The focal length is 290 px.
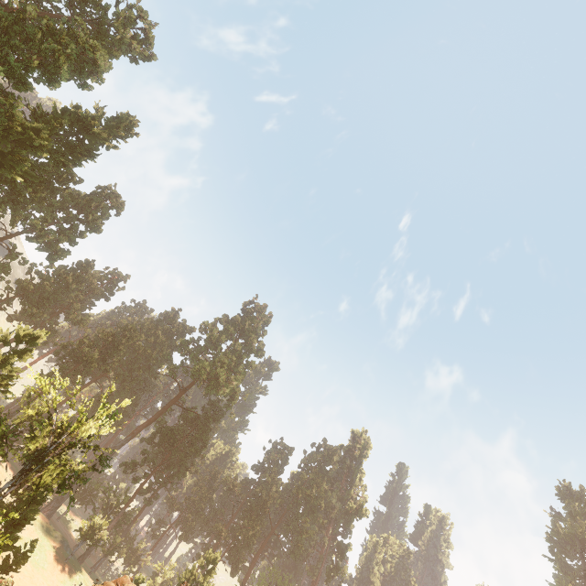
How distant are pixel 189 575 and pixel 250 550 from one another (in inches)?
1001

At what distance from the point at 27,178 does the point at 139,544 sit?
202 feet

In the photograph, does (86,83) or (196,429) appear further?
(196,429)

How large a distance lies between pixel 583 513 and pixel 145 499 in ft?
332

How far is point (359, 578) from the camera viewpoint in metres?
79.4

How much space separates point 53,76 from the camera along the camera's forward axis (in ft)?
103

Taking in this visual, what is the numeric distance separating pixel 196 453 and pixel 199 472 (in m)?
11.9

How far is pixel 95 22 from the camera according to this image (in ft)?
122

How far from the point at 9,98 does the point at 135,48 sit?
75.4 ft

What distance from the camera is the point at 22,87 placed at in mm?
28000

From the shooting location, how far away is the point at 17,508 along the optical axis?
78.1ft

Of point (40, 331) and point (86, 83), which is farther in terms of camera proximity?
point (86, 83)

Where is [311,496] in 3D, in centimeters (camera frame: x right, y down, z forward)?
(405, 4396, 6322)

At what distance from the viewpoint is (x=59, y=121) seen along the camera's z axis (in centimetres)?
3356

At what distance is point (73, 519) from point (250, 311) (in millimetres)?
54279

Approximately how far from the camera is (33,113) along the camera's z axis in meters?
34.3

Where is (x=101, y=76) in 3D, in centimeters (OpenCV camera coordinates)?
(-2283, -2577, 3488)

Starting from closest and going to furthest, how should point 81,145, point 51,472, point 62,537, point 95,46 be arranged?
point 51,472 → point 95,46 → point 81,145 → point 62,537

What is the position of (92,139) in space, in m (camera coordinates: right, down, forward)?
(-25.74, -19.65, 37.53)

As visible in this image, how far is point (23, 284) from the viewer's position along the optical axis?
44031 millimetres

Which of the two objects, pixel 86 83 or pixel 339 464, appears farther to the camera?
pixel 339 464

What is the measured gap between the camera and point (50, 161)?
35438mm

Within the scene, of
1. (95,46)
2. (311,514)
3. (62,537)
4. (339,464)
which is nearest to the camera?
(95,46)
